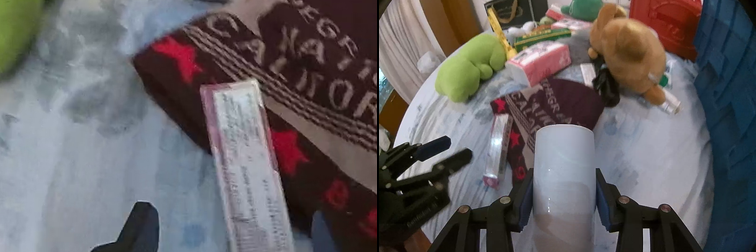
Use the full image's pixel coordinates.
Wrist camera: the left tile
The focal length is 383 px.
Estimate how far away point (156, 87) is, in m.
0.21
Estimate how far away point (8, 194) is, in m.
0.18
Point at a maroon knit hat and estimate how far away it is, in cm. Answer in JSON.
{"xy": [333, 93], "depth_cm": 19.0}
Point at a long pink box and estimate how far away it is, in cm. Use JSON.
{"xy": [252, 196], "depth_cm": 16.6}
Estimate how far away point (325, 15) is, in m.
0.24
